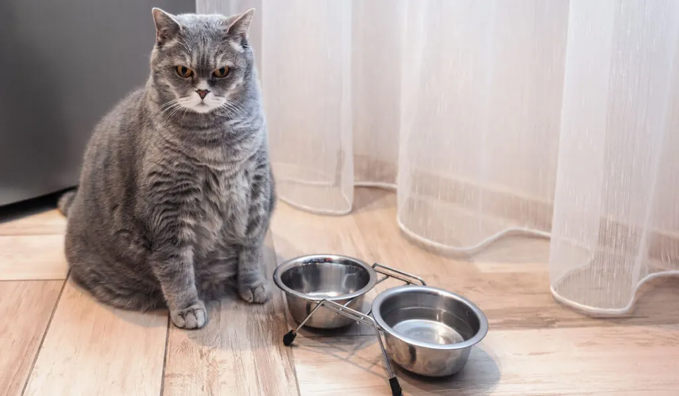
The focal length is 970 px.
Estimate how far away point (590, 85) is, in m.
1.09
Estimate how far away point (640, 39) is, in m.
1.06
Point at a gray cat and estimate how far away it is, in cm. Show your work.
Pixel: (178, 179)
Opposite edges: (143, 310), (217, 16)
Size in pixels = √((217 − 143)² + (310 − 16)²) = 303 px
Actual size ≈ 35.2 cm
Distance from the camera = focal length × actual size / size in pixels = 970 × 35.2 / 303 = 112.7 cm
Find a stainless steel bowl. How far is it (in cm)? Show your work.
Pixel: (428, 329)
Opposite edges: (372, 310), (475, 343)
Size in pixels = √((475 − 372)² + (343 − 310)²) = 108 px
Actual size ≈ 12.3 cm
Distance from the camera = focal length × actual size / size in pixels = 970 × 12.3 / 108 = 110.5 cm
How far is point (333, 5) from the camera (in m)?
1.35
